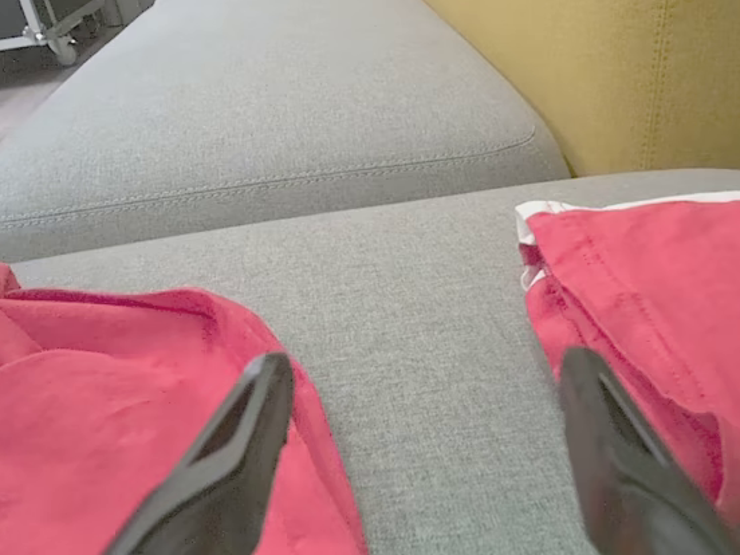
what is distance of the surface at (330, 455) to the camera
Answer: 19.6 centimetres
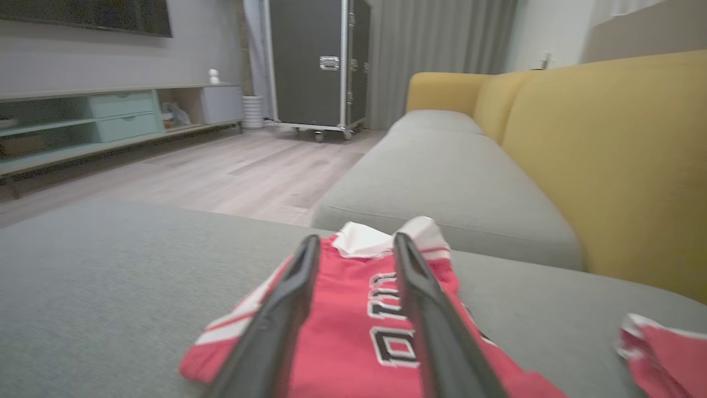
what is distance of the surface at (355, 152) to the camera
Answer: 237.6 centimetres
